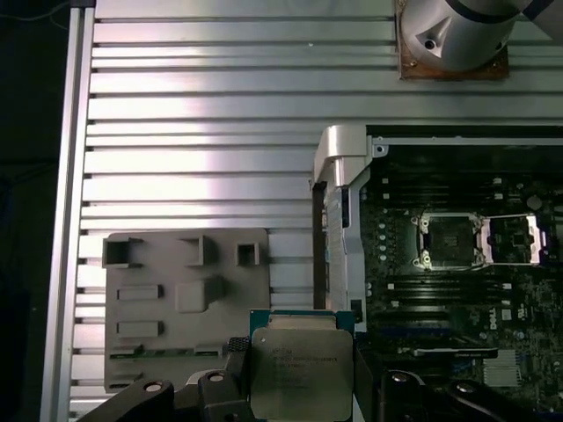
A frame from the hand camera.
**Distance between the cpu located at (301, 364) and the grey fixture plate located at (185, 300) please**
20.5 centimetres

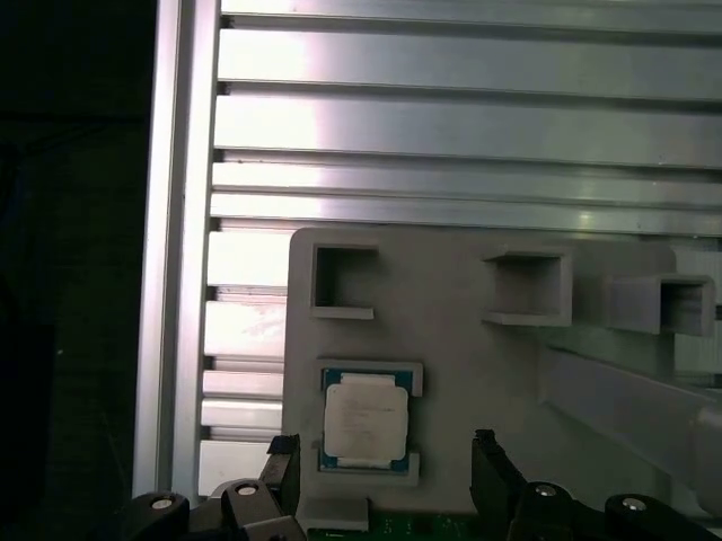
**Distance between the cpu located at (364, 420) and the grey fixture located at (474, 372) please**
6.6 centimetres

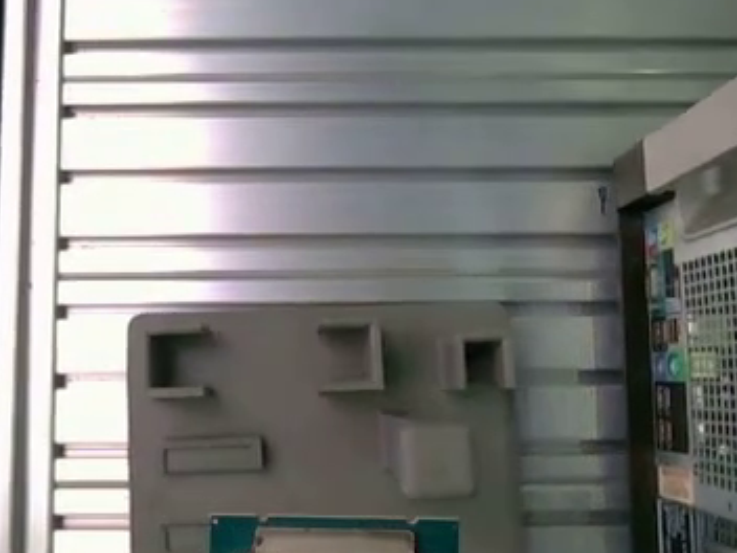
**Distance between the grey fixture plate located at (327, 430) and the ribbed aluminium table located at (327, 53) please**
22.3 centimetres

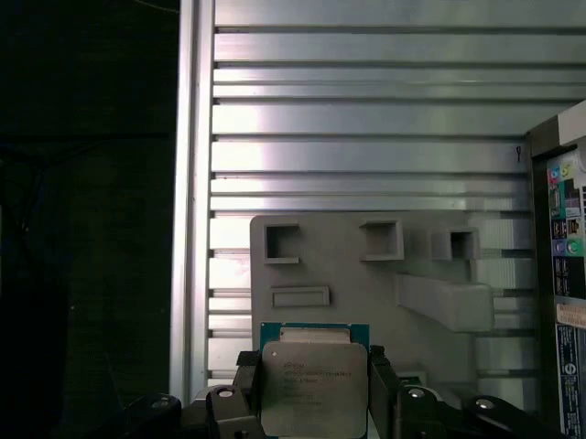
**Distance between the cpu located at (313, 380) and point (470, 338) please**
27.2 centimetres

